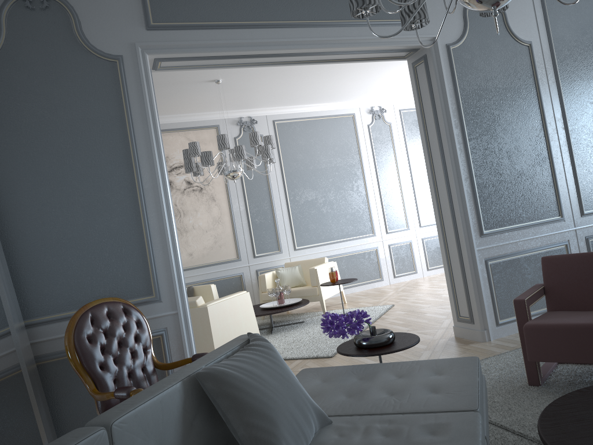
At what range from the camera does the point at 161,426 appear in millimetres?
1236

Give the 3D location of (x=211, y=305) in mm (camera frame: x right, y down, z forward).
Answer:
(-675, 728, 4084)

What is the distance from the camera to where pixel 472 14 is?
153 inches

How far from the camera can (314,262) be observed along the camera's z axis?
6.54 metres

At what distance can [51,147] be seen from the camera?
2.82 m

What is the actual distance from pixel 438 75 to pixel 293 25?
1.15 meters

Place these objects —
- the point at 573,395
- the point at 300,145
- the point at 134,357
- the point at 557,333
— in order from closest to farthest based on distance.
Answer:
the point at 573,395, the point at 557,333, the point at 134,357, the point at 300,145

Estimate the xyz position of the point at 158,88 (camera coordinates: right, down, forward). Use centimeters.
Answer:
(-147, -133, 548)

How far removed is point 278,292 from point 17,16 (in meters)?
3.56

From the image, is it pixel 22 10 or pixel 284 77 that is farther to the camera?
pixel 284 77

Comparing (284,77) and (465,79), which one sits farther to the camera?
(284,77)

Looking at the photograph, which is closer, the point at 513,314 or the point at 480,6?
the point at 480,6

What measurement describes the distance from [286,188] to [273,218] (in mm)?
460

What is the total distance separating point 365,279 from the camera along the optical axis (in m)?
7.43

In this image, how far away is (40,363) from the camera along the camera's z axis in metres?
2.70

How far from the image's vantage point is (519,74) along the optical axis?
400cm

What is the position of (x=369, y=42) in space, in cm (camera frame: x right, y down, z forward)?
(51, -120, 358)

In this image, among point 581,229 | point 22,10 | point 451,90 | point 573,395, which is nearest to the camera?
point 573,395

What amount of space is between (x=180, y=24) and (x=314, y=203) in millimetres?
4382

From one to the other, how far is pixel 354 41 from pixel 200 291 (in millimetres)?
3624

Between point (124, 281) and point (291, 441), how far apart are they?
5.79 feet

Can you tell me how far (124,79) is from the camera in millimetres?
2974

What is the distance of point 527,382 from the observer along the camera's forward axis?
8.80ft
